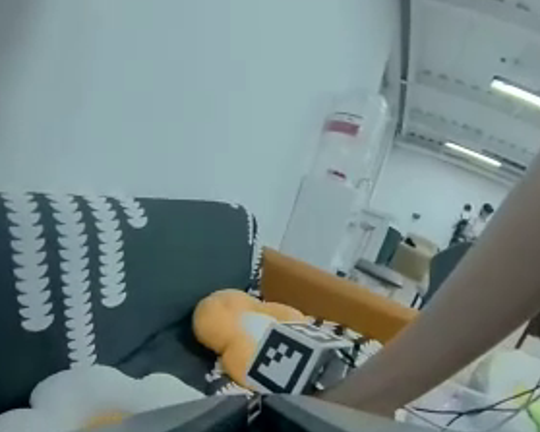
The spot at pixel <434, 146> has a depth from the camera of 17.8 ft.
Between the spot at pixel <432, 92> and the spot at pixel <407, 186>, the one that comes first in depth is the spot at pixel <432, 92>.
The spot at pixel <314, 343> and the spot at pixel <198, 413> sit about 0.6 ft from each other.
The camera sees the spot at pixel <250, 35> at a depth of 2.3 ft.
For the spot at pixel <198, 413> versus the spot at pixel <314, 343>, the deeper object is the spot at pixel <314, 343>.
